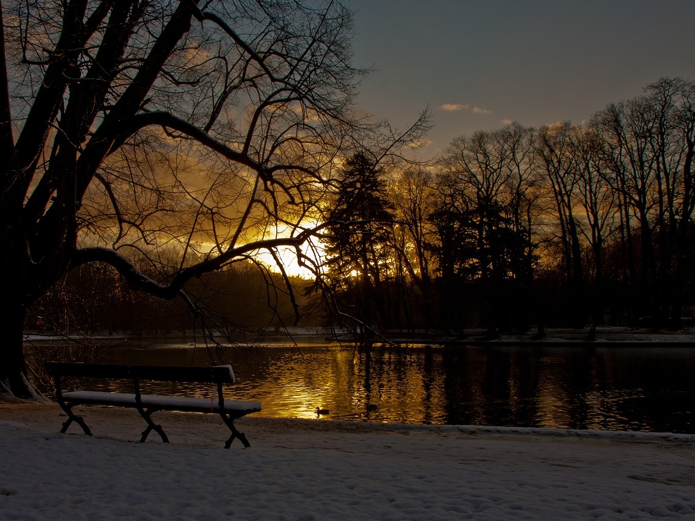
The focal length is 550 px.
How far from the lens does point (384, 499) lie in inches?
171

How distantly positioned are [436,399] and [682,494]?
9.92 m

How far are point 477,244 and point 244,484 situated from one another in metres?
35.3

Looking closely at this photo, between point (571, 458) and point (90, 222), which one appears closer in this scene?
point (571, 458)

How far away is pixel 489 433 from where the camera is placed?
8514mm

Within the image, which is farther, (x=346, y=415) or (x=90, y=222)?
(x=346, y=415)

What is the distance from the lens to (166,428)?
325 inches

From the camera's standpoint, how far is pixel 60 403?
7062 millimetres

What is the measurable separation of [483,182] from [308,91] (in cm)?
3216

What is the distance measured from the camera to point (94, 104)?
8455 millimetres

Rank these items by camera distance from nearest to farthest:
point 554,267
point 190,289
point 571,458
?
point 571,458 → point 190,289 → point 554,267

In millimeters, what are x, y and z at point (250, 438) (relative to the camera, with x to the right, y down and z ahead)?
(-1374, 2530, 7753)

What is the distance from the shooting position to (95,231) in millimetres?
10765

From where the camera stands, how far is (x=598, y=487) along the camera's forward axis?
4.84 metres

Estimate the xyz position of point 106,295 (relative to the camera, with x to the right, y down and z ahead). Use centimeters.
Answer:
(-601, 88, 1354)

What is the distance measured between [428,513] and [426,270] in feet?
136

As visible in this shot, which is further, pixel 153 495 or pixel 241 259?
pixel 241 259

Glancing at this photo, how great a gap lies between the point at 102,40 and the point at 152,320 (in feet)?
15.7

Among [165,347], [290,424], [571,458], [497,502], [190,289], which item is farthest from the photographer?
[165,347]

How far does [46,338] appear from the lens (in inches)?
558

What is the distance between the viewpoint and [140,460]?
551 centimetres

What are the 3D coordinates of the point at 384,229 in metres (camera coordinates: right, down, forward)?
(0.65, -0.53, 9.53)

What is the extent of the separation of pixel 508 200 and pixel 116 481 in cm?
3976
